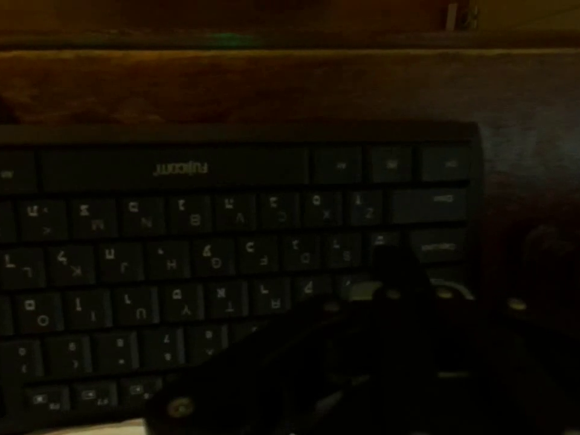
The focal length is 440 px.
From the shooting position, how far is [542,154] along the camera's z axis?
22.4cm

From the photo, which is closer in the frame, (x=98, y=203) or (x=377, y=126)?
(x=98, y=203)

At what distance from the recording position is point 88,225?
18.7 cm

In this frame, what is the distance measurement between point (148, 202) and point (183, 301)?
45 millimetres

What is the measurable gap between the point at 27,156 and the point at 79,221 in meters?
0.032

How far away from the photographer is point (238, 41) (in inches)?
7.89

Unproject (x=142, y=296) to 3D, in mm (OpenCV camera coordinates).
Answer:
(-63, 34, 194)

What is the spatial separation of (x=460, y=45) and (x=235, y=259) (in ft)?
0.478

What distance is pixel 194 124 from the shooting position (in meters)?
0.202

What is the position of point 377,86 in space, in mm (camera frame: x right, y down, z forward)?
(42, -62, 208)

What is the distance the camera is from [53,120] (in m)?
0.198

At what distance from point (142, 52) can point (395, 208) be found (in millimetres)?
132

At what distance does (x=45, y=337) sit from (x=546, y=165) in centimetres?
25.2

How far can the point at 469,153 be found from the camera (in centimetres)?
21.2

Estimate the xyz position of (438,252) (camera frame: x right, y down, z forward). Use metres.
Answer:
(0.072, 0.017, 0.209)

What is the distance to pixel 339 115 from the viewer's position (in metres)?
0.208

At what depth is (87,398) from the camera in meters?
0.198

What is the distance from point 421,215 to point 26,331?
178 mm

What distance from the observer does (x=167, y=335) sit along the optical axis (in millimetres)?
198
